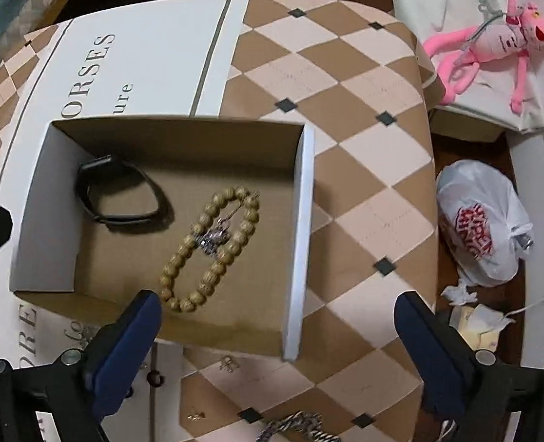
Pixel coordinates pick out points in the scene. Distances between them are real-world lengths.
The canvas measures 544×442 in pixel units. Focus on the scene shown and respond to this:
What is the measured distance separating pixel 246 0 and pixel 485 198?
0.583m

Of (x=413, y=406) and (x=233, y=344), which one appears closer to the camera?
(x=233, y=344)

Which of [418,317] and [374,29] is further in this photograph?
[374,29]

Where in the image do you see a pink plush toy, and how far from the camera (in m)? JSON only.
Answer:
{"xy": [494, 40], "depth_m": 0.448}

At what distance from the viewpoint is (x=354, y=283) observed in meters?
0.204

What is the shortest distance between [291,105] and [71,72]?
0.250 metres

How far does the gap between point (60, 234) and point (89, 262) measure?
0.035 metres

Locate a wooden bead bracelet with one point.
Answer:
(209, 249)

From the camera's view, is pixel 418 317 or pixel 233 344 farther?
pixel 233 344

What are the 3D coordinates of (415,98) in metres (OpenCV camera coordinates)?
(0.128, -0.109, 0.232)

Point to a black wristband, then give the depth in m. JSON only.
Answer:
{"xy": [119, 196], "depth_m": 0.218}

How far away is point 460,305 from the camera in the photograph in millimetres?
581

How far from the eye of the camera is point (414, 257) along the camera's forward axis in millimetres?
206

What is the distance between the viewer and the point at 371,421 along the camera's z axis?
0.598 feet

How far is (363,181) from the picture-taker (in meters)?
0.219

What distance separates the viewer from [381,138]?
22.5 centimetres

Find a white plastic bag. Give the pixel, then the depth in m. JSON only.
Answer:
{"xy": [482, 230], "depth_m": 0.464}

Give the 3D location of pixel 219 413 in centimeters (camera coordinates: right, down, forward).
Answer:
(-3.9, 14.2, 18.7)

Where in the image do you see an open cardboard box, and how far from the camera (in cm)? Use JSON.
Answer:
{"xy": [299, 220], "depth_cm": 14.1}

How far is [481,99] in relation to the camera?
0.509 m

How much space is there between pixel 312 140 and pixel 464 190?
0.568 metres

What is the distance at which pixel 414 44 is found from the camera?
0.844ft
